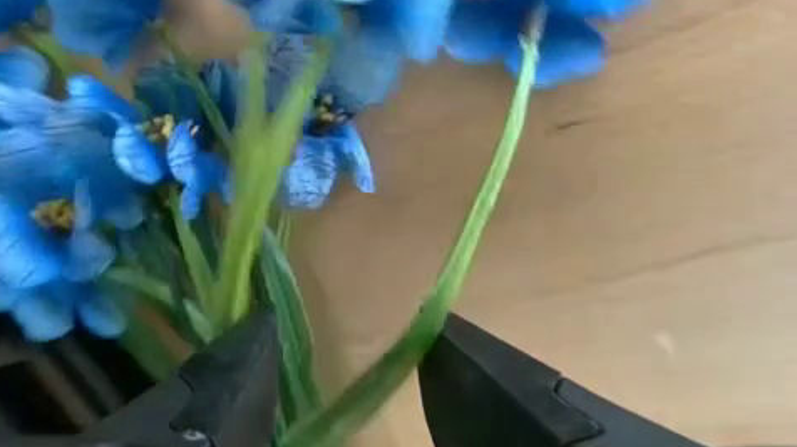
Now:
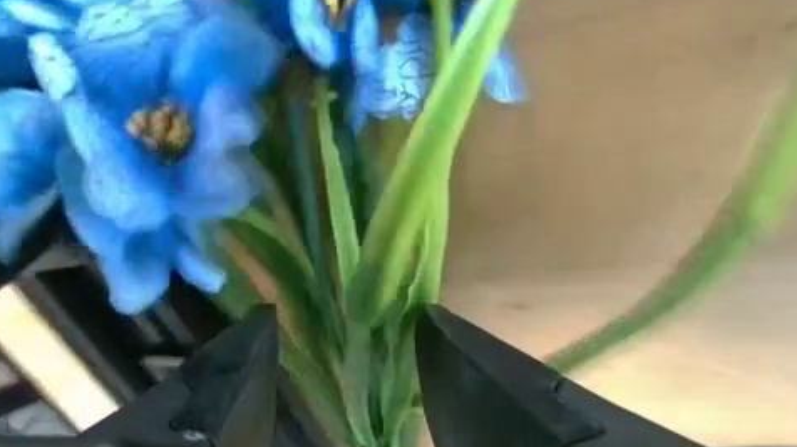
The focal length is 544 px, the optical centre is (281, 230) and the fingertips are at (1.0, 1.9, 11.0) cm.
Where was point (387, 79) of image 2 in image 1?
[291, 185]
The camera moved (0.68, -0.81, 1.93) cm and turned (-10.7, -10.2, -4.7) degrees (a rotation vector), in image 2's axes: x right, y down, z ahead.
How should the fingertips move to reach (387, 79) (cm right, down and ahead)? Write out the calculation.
Same point in image 1: (291, 185)
Lens distortion: too large to triangulate
Depth by eye ≈ 9.6 cm
Right of the camera = (x − centre x) × depth / focal length = (387 − 281) × 9.6 / 544 = 1.9 cm
Down from the camera = (y − centre y) × depth / focal length = (79 − 230) × 9.6 / 544 = -2.7 cm
Offset = (right, down, depth) − fingertips = (1.9, -2.7, 9.6) − (1.0, 1.9, 11.0) = (0.9, -4.6, -1.4) cm
Between the fingers? no
